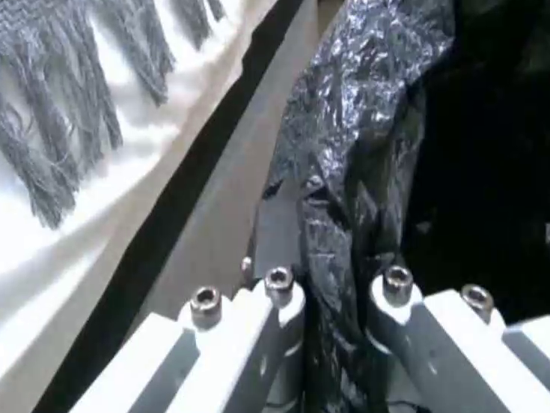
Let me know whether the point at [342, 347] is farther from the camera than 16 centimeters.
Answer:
no
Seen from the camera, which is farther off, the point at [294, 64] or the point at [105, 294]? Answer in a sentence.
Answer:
It's the point at [294, 64].
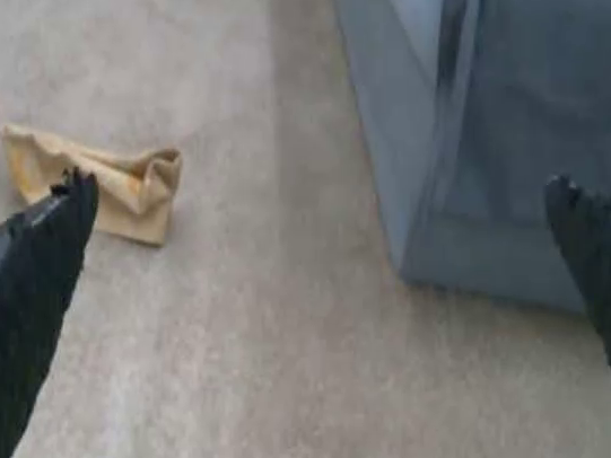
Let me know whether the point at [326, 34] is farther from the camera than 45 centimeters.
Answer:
yes
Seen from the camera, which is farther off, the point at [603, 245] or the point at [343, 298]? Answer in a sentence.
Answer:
It's the point at [343, 298].
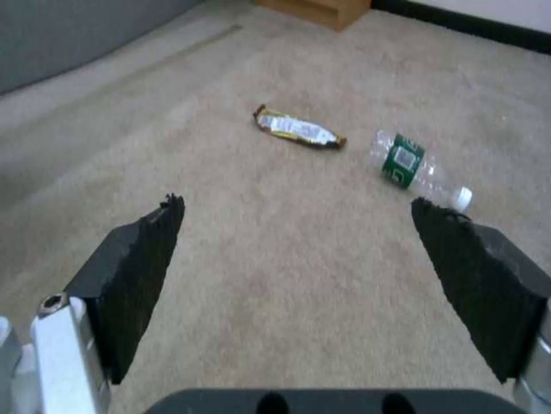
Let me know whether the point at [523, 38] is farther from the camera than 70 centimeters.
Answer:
yes
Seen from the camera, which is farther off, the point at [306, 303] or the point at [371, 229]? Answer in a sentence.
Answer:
It's the point at [371, 229].
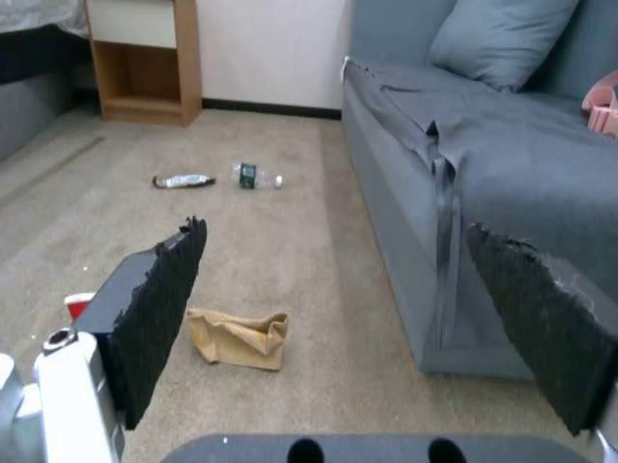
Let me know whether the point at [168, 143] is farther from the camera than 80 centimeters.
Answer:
yes
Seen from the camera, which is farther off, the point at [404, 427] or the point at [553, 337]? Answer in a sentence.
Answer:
It's the point at [404, 427].
